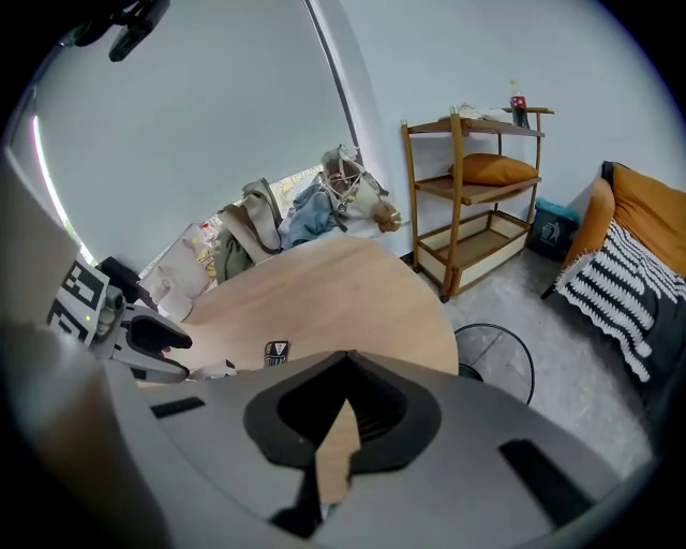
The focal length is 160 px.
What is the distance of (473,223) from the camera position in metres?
0.829

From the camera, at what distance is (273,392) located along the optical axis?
5.1 centimetres

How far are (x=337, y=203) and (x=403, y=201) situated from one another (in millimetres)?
316

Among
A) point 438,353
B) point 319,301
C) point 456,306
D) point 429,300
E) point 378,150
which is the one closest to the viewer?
point 438,353

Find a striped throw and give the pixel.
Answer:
(628, 290)

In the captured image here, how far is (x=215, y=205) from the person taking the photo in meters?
0.575

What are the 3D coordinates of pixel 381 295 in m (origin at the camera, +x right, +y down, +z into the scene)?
(0.050, 0.032, 0.240)

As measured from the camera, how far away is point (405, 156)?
1.669ft

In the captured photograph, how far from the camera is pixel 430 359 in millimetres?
154

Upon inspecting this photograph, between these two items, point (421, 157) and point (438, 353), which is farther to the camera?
point (421, 157)

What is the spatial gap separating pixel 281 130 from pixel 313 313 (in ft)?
2.420

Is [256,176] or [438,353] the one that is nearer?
[438,353]

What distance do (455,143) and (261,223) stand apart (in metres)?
0.683

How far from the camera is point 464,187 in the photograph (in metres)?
0.500

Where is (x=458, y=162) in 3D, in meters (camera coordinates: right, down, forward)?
(0.294, -0.297, 0.331)

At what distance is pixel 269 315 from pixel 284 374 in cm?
24.0

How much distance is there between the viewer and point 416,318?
195 millimetres

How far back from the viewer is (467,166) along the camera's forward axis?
48.3 cm
